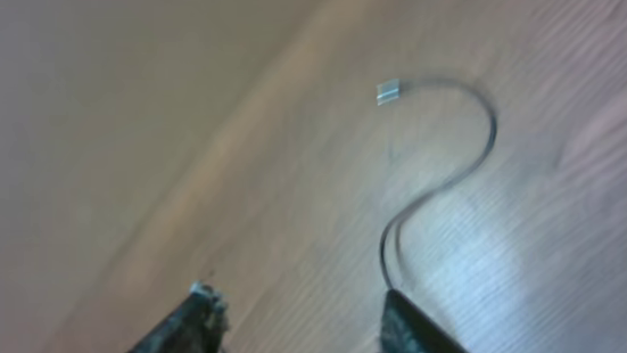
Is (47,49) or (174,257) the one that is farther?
(174,257)

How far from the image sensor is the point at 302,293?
0.457 metres

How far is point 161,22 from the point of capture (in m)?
0.427

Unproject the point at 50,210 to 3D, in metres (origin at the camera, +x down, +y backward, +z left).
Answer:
(0.048, -0.513, 0.373)

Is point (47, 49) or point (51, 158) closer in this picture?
point (47, 49)

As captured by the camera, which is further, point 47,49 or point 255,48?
point 255,48

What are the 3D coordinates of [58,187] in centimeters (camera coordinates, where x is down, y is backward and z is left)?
(1.5, -49.5, 34.9)

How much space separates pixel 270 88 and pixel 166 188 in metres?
0.248

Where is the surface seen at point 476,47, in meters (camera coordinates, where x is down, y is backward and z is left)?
(-0.140, -0.401, -0.177)

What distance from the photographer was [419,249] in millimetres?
396

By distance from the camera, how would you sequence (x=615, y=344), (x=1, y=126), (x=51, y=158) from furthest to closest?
1. (x=51, y=158)
2. (x=1, y=126)
3. (x=615, y=344)

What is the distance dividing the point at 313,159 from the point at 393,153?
106 mm

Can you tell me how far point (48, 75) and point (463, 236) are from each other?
1.559ft

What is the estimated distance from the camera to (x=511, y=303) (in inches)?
13.59

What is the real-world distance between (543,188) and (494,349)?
156 millimetres

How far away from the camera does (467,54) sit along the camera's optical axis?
404 millimetres

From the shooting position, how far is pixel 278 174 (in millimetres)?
506

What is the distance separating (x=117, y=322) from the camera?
62.5 cm

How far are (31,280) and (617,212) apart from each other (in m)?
0.769

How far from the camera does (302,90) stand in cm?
51.1

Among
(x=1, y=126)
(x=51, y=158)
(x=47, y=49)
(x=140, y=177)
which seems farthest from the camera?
(x=140, y=177)

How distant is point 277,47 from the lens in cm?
54.7

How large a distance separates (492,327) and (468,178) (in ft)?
0.473
